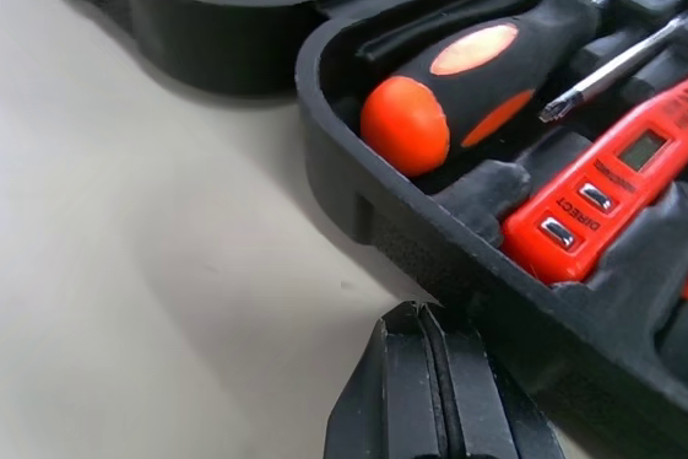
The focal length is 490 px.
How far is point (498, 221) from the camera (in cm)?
9.8
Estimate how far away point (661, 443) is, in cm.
8.0
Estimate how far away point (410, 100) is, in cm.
10.3
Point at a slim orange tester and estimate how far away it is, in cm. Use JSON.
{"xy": [558, 235], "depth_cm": 9.7}
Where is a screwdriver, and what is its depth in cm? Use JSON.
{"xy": [471, 81], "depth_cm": 10.8}
